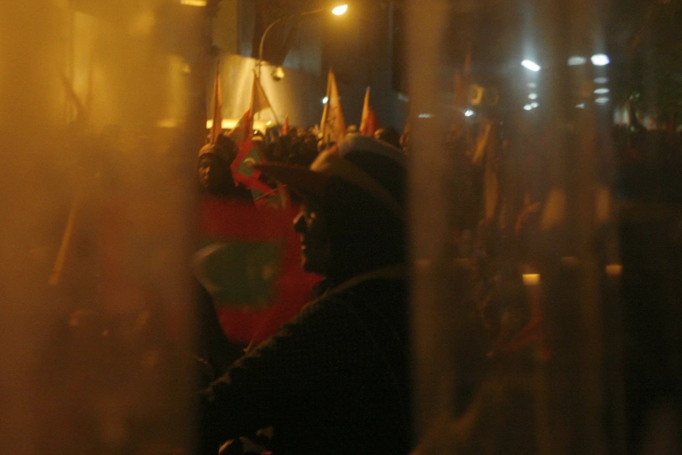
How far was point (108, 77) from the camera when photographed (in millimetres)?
1798

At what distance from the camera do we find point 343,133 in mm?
9021

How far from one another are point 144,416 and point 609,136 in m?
1.00

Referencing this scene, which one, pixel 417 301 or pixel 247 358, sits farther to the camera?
pixel 247 358

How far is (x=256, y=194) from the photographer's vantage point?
469 cm

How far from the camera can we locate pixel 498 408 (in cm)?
184

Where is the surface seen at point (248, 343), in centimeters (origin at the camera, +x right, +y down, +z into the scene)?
(-31, 39, 336)

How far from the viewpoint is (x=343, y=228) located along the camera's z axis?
2.41 metres

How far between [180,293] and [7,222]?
0.33 metres

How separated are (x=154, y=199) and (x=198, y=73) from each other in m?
0.25

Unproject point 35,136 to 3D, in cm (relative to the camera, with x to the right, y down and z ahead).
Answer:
(-53, -16, 177)

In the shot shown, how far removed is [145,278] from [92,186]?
0.63 feet

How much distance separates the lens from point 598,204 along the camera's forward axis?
179cm

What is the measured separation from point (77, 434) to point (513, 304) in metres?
0.83

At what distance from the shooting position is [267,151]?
6554 millimetres

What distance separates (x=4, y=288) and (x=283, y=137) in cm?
526

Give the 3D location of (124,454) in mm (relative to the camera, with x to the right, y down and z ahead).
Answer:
(-393, 412, 1831)

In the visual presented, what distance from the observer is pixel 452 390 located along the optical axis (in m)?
1.86

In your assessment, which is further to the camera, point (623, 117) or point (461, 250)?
point (623, 117)

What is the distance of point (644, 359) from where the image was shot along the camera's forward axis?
200cm
